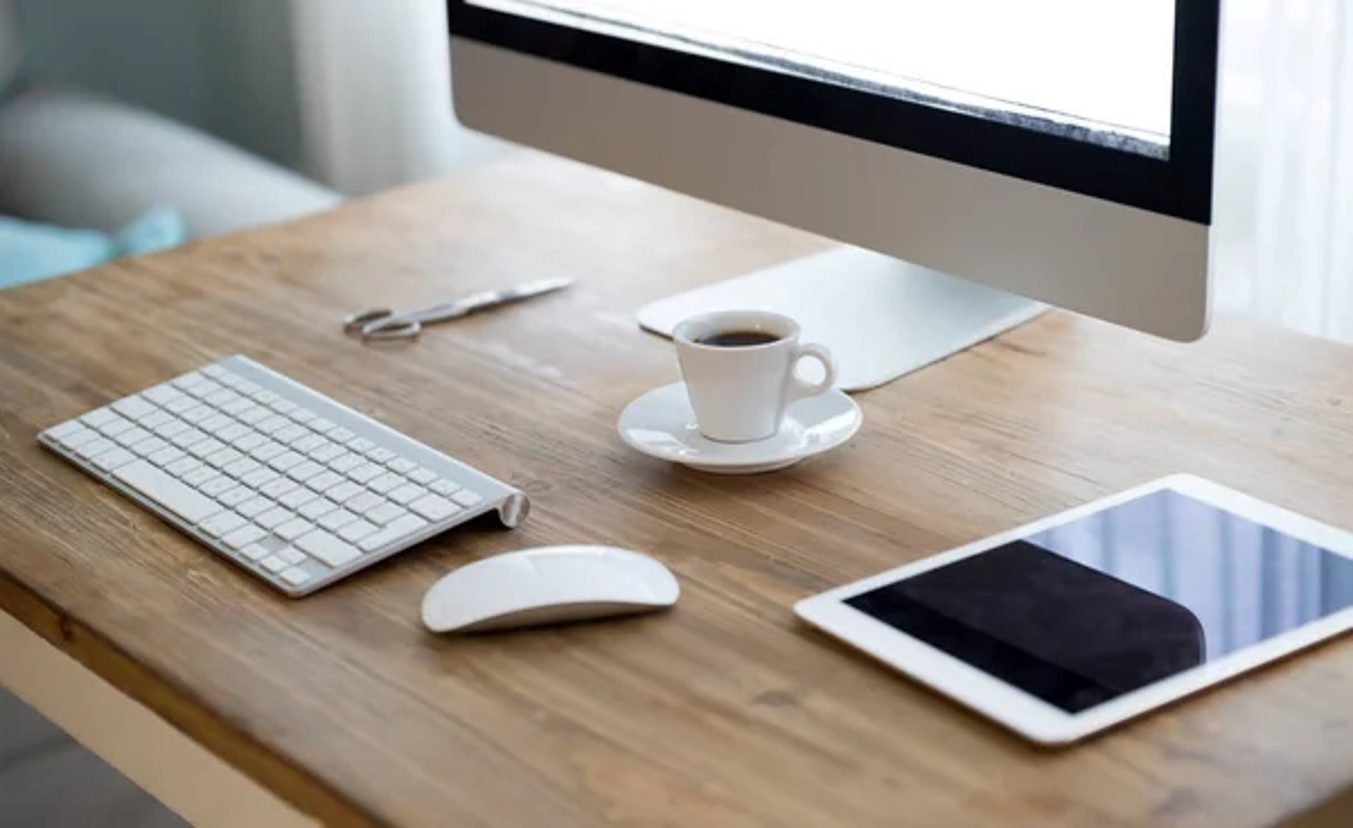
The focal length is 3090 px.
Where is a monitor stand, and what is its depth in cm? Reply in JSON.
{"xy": [860, 312], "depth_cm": 171.9}
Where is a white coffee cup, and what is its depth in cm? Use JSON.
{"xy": [745, 373], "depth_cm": 152.1}
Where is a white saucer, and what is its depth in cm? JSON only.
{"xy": [704, 454], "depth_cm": 153.7}
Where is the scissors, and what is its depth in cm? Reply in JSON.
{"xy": [440, 312], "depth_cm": 177.4}
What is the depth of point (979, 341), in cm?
168.4
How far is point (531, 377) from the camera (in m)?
1.680
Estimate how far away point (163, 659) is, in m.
1.381
